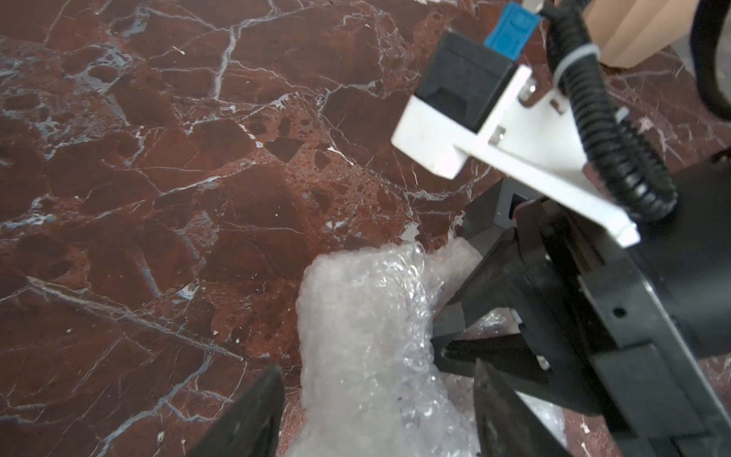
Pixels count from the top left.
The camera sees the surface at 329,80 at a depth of 279 millimetres.
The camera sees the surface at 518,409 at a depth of 72 millimetres.
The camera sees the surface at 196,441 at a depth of 182 millimetres.
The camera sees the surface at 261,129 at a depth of 250 millimetres.
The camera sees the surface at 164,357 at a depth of 191 millimetres.
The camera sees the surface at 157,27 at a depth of 258 millimetres.
